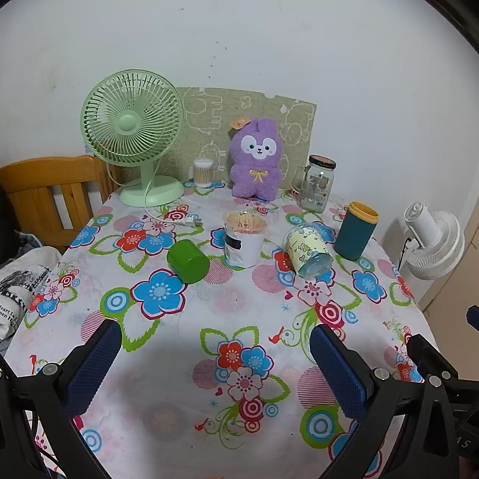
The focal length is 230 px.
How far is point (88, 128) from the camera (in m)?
0.362
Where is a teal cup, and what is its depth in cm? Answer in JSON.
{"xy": [357, 229], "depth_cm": 36.3}
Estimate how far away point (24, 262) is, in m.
0.506
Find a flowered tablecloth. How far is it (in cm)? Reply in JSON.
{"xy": [175, 332], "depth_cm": 27.6}
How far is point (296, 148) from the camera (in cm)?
57.8
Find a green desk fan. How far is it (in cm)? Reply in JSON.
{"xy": [135, 136], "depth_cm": 37.9}
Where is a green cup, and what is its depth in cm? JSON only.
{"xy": [188, 261], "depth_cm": 31.2}
